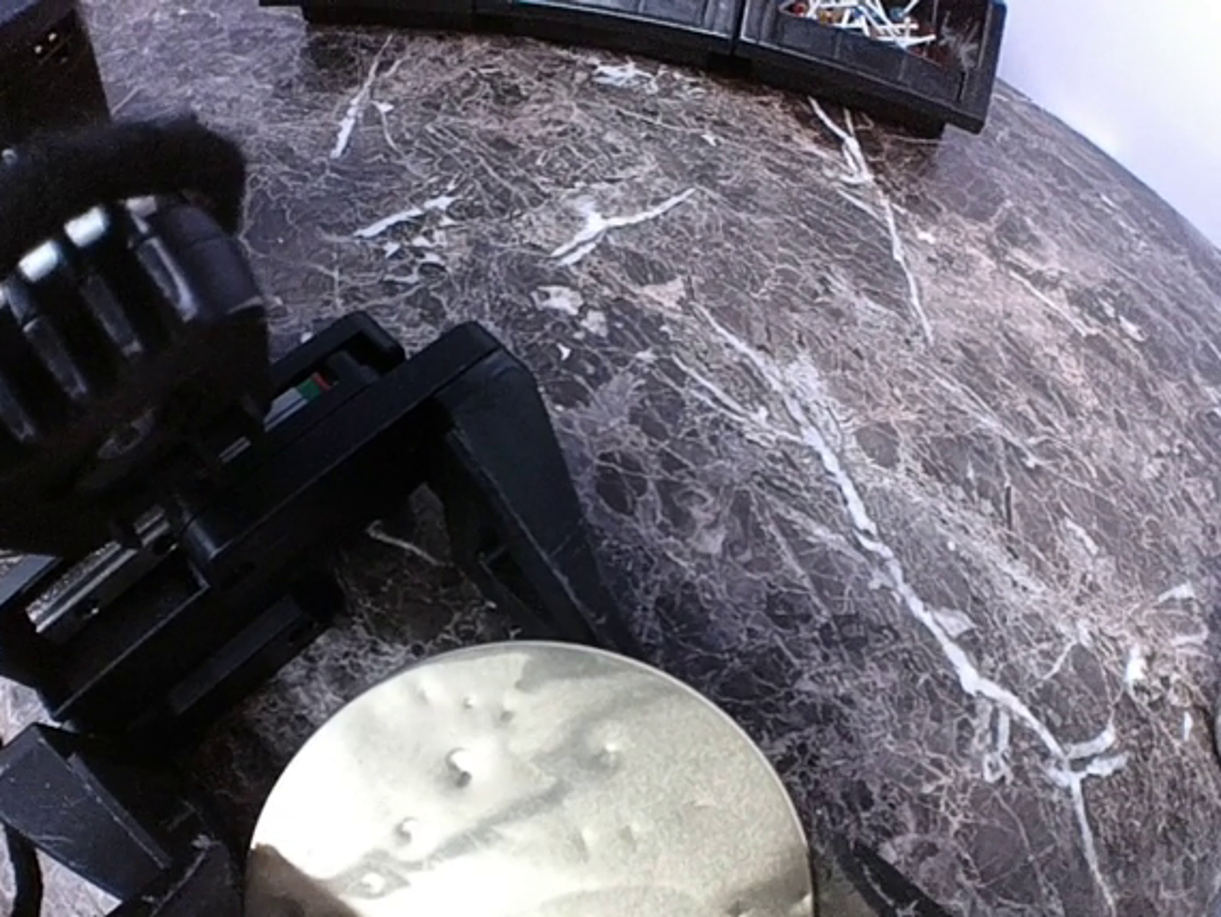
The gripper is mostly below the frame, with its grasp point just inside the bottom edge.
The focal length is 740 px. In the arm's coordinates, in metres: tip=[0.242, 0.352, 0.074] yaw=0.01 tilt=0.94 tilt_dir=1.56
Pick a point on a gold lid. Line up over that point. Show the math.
Gold lid: at (534, 836)
Spot straight below the gripper: (524, 888)
Gap right in the picture ≈ 0.001 m
Gap up in the picture ≈ 0.007 m
Picture right, in the arm's axes = (cos(yaw), sin(yaw)) = (cos(0.01), sin(0.01)) = (1.000, 0.010)
Picture up, in the arm's axes = (-sin(yaw), cos(yaw)) = (-0.010, 1.000)
Move = gap right × picture right + gap up × picture up = 0.001 × (1.000, 0.010) + 0.007 × (-0.010, 1.000) = (0.001, 0.007) m
Target = tip + move = (0.242, 0.352) + (0.001, 0.007) = (0.243, 0.359) m
Length of the move = √(0.001² + 0.007²) = 0.007 m
Lined up already (within 0.02 m)? 0.007 < 0.02, so yes
